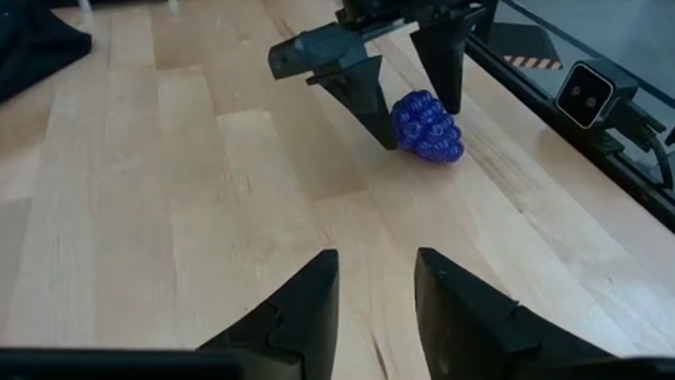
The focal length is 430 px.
the spot at pixel (461, 279) distance from viewpoint: 8 centimeters
the spot at pixel (493, 125) / the spot at pixel (406, 358) distance: 24 centimeters
the spot at pixel (441, 276)/the spot at pixel (33, 310) farther from lens: The spot at pixel (33, 310)
the spot at pixel (493, 125) depth from viewpoint: 38 centimeters
distant one of the spot at pixel (650, 330), the spot at pixel (552, 57): The spot at pixel (552, 57)
